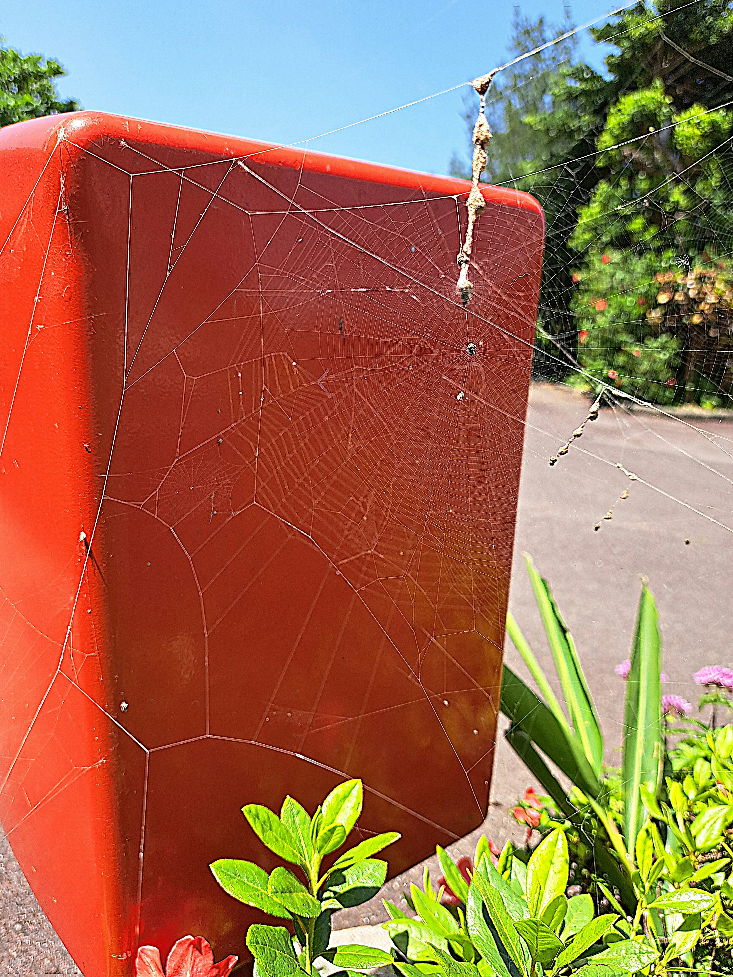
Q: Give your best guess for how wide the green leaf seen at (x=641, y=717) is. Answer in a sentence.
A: The span of the green leaf seen at (x=641, y=717) from edge to edge is 2.8 centimetres.
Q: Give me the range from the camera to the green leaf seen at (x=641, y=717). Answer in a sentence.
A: Seen from the camera, the green leaf seen at (x=641, y=717) lies at a depth of 60.6 centimetres.
